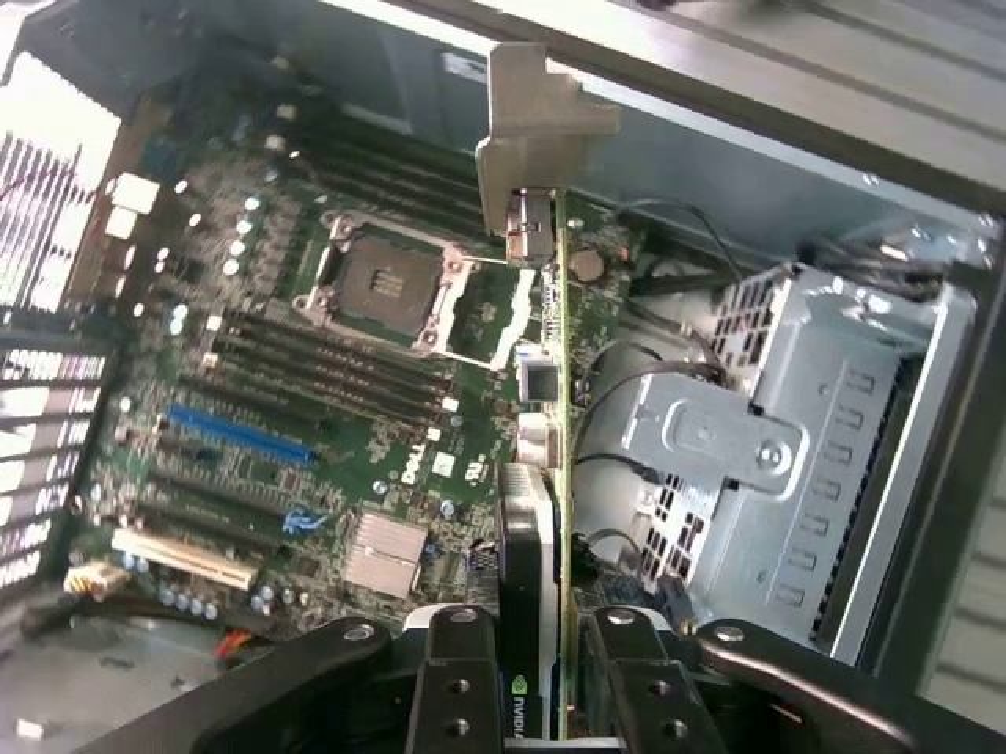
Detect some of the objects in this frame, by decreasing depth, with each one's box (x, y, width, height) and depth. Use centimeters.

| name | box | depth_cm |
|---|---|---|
| black cable | [624, 300, 97, 68] | 40.4 |
| green computer motherboard | [72, 77, 557, 553] | 38.2 |
| black cable | [571, 361, 152, 98] | 32.8 |
| black cable | [797, 236, 151, 66] | 28.1 |

